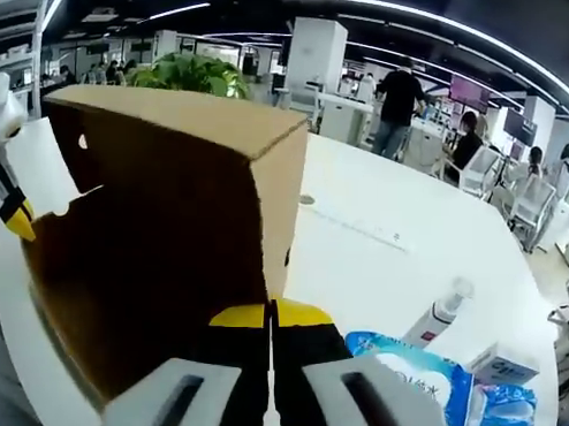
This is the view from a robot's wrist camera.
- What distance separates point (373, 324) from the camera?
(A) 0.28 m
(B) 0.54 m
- (A) 0.28 m
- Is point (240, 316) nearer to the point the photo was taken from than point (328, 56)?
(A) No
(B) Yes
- (B) Yes
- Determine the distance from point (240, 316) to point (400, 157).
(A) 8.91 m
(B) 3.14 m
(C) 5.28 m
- (B) 3.14 m
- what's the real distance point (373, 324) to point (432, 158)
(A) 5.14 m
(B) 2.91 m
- (B) 2.91 m
